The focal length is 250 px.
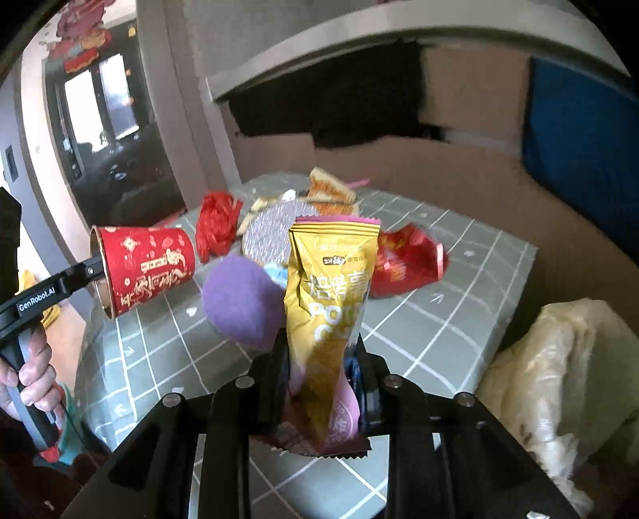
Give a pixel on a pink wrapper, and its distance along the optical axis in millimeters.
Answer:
[344,423], 75 millimeters

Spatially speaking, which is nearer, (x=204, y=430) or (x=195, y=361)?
(x=204, y=430)

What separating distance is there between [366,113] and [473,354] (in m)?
0.396

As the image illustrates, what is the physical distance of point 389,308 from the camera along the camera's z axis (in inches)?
9.13

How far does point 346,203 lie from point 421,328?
21.2cm

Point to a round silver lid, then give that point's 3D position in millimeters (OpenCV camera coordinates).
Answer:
(272, 236), at (-57, -43, 302)

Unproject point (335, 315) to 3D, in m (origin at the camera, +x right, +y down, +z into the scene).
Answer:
(0.007, 0.018, 0.095)

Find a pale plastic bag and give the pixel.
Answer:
[559, 379]

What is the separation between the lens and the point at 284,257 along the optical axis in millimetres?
280

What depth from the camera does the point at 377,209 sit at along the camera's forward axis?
38.9cm

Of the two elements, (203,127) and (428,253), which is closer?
(428,253)

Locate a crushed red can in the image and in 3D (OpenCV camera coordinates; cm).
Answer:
(407, 260), at (8.8, -1.0, 23.1)

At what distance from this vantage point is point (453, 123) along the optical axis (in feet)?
0.901

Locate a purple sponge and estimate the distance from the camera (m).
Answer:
(240, 304), 0.187 m

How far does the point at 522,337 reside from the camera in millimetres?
182

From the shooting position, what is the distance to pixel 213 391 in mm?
182

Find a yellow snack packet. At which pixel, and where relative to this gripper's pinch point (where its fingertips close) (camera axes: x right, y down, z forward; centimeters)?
[332, 288], offset (0.4, -2.9, -3.2)

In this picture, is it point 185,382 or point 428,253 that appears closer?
point 185,382

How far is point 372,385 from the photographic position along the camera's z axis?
3.03 inches

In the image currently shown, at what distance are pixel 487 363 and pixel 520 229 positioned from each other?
23.0cm

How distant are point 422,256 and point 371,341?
101 millimetres

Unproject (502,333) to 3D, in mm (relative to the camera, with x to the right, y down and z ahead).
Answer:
(191, 66, 196)

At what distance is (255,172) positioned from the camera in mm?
803
